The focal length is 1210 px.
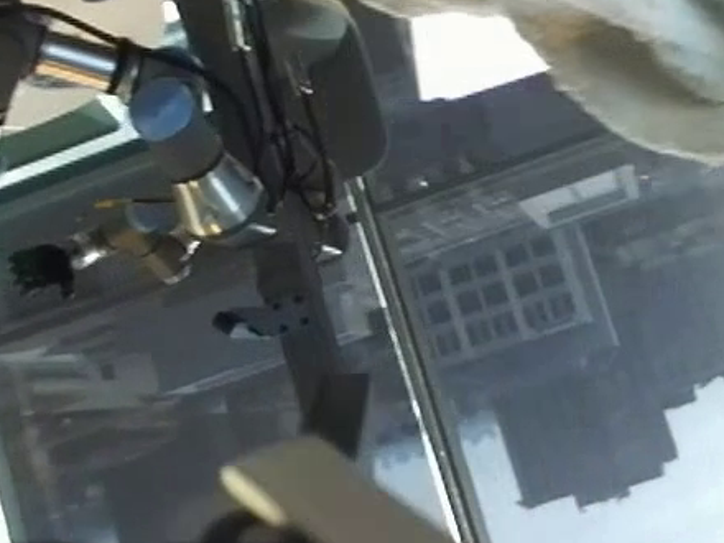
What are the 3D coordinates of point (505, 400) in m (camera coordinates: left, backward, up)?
(-0.458, -3.783, -0.407)

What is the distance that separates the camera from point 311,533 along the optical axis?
11.4cm

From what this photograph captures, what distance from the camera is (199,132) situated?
5.748ft

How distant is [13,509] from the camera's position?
159.38 inches

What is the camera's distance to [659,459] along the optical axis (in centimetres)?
361.0

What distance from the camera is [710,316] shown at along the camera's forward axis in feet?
11.766

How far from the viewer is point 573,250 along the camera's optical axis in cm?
375.7

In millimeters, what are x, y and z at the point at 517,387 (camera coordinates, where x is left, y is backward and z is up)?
(-494, -3776, -365)

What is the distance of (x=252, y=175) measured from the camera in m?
1.849

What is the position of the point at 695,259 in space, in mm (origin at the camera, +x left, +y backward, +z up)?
(-1023, -3618, 38)

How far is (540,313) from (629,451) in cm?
50.7

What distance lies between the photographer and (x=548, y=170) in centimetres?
381.1

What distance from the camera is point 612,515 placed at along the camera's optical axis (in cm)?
365.1
